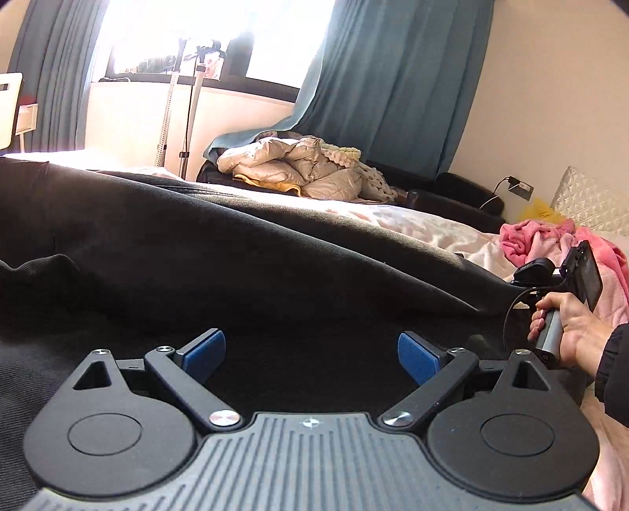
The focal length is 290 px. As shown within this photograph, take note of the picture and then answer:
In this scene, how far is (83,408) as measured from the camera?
5.1cm

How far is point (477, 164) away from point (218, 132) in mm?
1632

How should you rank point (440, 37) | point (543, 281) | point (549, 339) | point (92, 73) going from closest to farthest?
1. point (549, 339)
2. point (543, 281)
3. point (92, 73)
4. point (440, 37)

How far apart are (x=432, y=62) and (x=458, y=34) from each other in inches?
14.06

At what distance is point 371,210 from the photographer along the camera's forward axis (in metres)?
0.638

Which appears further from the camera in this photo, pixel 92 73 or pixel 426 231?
pixel 92 73

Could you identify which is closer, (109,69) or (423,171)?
(109,69)

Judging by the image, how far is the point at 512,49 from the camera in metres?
1.221

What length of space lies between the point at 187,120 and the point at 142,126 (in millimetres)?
487

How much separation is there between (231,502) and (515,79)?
2176mm

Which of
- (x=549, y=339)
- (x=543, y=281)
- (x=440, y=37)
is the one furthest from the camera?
(x=440, y=37)

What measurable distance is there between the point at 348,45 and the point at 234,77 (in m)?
0.678

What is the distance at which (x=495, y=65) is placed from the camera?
1389 mm

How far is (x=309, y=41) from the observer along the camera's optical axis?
142.7 centimetres

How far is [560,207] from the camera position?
1006 mm

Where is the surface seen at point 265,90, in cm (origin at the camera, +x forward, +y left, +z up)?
(149.8, 26.0, 100.0)

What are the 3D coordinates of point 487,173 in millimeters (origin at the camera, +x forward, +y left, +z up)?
(1571, -1128, 566)

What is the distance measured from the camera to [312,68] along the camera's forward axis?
4.381 feet

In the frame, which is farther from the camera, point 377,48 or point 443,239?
point 377,48

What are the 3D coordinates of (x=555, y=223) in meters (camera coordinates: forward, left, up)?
(0.924, -1.047, 0.170)

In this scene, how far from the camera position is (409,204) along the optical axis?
122.2 cm

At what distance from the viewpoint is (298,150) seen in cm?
118.3

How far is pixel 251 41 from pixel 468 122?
154.9 centimetres
